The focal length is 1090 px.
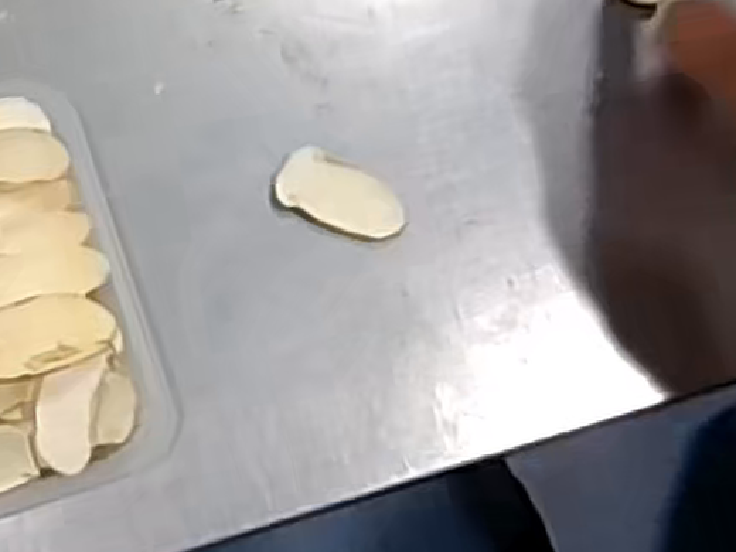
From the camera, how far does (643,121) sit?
42.2 cm

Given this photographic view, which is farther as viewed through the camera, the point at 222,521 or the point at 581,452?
the point at 581,452

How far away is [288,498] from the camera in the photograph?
36.1 centimetres

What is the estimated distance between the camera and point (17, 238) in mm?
328

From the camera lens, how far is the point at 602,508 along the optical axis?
1.189 meters

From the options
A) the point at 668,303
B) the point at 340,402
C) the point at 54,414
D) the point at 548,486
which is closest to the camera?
the point at 54,414

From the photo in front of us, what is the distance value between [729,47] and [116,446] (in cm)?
22.6

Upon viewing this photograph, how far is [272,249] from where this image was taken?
37.6cm

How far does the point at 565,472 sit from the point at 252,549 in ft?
2.459

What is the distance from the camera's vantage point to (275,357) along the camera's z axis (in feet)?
1.214

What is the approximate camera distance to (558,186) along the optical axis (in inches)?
16.19

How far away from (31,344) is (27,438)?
3.1cm

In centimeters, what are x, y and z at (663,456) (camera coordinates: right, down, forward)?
(28.4, 18.2, 121.6)

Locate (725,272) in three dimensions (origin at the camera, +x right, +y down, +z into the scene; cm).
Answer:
(11.7, -0.2, 41.6)

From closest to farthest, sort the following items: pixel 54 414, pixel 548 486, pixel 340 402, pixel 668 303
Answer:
pixel 54 414
pixel 340 402
pixel 668 303
pixel 548 486

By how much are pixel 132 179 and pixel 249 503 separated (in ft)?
0.386

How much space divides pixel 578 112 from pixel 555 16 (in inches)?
1.49

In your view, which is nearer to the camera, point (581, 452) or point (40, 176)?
point (40, 176)

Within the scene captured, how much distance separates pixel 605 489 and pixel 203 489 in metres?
0.892

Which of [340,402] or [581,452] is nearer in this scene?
[340,402]

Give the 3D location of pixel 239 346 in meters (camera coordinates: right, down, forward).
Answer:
(-0.043, 0.024, 0.368)

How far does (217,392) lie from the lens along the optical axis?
36.5cm

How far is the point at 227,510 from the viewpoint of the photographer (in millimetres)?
357
